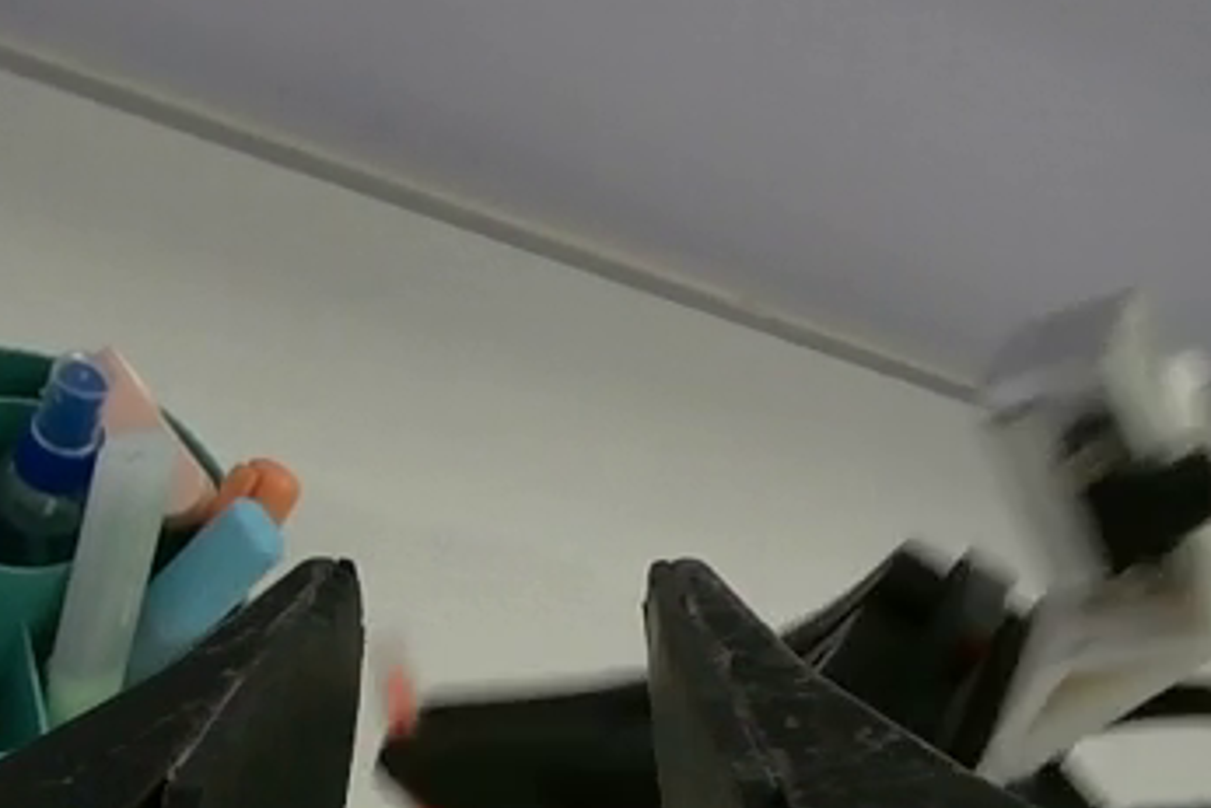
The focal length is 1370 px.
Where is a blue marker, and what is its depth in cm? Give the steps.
Location: (218, 568)
Edges: (135, 651), (268, 518)
Size in the image = sqrt((268 - 135)**2 + (651 - 518)**2) = 188 px
True size ~ 5.7 cm
Depth = focal length * true size / size in the image = 1370 * 5.7 / 188 = 41.5 cm
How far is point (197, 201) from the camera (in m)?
0.671
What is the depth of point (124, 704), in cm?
10.0
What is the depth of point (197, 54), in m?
0.723
